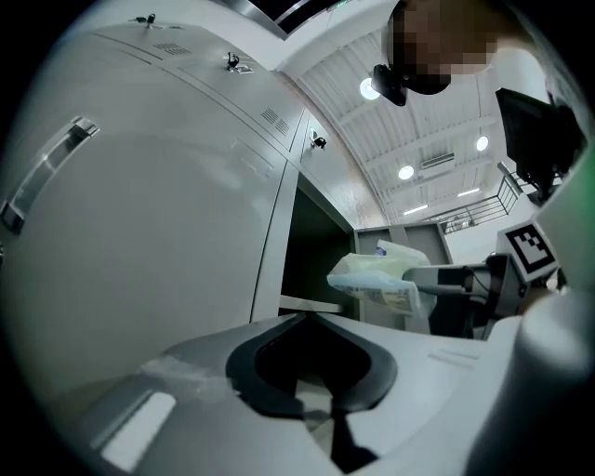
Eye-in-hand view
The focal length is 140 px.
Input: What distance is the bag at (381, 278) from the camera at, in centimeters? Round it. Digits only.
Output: 15
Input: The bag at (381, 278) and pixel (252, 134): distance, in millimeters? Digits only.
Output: 268
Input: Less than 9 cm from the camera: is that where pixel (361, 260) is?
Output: no
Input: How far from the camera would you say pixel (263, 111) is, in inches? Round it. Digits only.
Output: 9
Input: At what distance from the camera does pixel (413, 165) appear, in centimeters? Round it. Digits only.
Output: 367
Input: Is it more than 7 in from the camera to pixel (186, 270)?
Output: no
